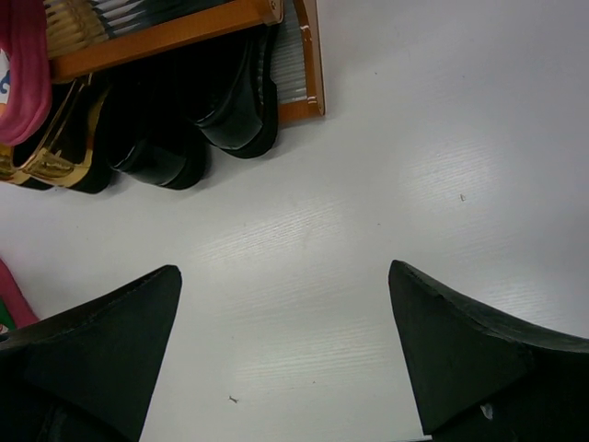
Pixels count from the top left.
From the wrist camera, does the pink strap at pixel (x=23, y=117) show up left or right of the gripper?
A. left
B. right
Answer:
A
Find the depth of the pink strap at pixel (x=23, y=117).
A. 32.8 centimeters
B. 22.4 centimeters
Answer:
A
